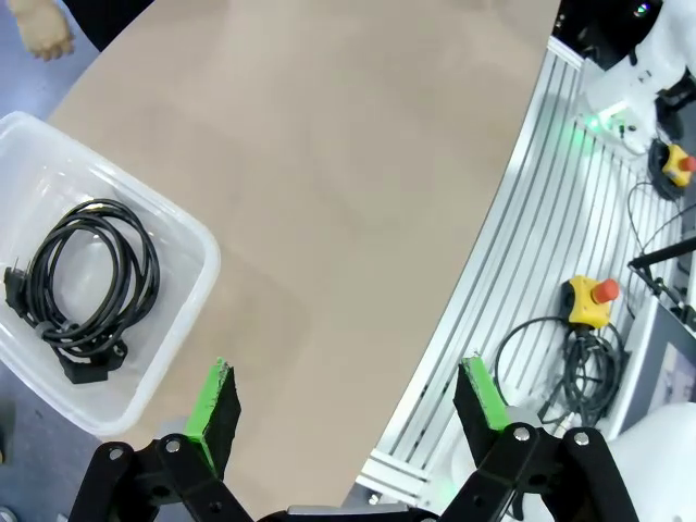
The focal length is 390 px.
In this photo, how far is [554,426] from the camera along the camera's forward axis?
1.797 ft

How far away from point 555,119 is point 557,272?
0.334 meters

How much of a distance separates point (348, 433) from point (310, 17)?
1.826 ft

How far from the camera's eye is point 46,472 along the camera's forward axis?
3.385ft

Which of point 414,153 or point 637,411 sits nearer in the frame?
point 414,153

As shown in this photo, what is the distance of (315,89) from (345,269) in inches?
9.35

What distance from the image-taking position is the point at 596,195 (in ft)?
2.272

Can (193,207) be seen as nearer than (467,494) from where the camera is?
No

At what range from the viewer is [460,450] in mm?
540

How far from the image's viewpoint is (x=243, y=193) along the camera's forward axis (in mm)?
435

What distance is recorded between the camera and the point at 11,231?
14.42 inches

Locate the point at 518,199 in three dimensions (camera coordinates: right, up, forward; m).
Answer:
(0.308, 0.124, 0.655)

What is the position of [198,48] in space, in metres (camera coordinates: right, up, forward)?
(-0.205, 0.306, 0.462)

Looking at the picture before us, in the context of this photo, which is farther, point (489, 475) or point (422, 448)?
point (422, 448)

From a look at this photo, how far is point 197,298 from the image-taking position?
305 millimetres

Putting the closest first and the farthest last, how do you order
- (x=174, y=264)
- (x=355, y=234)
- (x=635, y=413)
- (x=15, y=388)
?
(x=174, y=264), (x=355, y=234), (x=635, y=413), (x=15, y=388)

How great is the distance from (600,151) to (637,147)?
104 mm

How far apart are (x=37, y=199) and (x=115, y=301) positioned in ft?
0.675

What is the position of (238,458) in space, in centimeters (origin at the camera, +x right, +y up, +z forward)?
(-11.6, -20.4, 38.2)

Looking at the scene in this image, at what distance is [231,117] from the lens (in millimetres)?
450

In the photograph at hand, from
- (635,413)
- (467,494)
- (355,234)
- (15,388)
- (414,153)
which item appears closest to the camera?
(467,494)

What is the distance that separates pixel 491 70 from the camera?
0.527 m

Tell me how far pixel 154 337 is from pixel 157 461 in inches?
13.19
